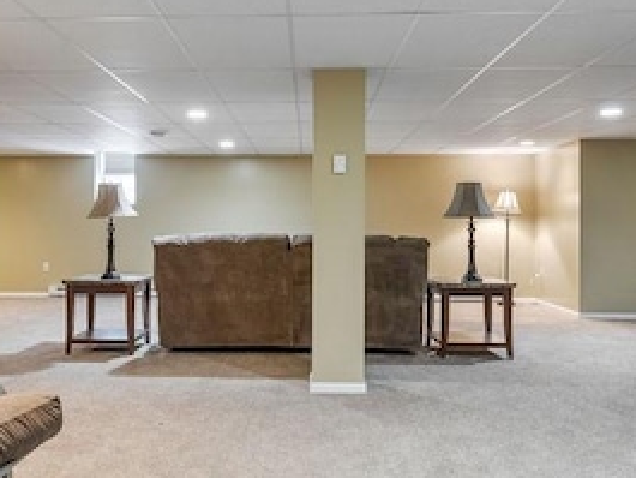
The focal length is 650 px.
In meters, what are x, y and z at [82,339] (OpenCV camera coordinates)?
(-2.10, 0.89, 5.59)

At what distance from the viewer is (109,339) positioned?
5.76 metres

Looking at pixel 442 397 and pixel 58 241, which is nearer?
pixel 442 397

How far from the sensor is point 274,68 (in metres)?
4.28

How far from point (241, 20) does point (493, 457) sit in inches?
97.2

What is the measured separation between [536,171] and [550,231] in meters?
1.00

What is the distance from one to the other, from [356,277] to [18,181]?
22.8 feet

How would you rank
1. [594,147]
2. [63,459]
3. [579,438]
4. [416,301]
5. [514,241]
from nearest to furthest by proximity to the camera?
[63,459], [579,438], [416,301], [594,147], [514,241]

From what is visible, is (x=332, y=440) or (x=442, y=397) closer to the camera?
(x=332, y=440)

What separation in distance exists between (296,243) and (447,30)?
2580 millimetres

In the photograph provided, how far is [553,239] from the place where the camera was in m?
8.88

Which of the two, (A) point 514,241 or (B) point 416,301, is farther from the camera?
(A) point 514,241

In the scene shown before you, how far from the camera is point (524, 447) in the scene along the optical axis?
3303 mm

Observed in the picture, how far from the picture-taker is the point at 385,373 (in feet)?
16.1

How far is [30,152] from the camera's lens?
896 cm

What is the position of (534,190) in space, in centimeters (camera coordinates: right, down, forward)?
(301, -69, 944)

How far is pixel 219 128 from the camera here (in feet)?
22.8

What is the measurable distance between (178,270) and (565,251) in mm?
5213

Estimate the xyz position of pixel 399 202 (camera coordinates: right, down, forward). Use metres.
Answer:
(1.16, -0.54, 9.66)

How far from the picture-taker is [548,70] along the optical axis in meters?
4.48

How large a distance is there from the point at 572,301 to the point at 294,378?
4828 mm

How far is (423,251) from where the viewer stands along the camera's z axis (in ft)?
18.5

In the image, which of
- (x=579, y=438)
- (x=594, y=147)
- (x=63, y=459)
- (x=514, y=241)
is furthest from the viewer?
(x=514, y=241)
